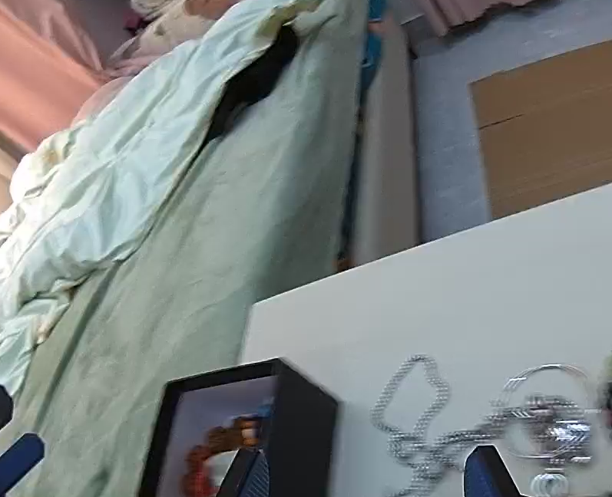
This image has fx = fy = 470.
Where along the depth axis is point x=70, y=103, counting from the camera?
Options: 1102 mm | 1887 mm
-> 1887 mm
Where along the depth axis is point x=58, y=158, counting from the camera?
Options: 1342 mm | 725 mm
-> 1342 mm
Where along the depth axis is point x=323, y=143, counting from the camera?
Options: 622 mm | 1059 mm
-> 622 mm
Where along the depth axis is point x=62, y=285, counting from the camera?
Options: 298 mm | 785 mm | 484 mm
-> 785 mm
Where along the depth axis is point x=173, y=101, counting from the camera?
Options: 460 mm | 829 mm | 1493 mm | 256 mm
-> 829 mm
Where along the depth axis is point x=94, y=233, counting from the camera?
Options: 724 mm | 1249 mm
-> 724 mm
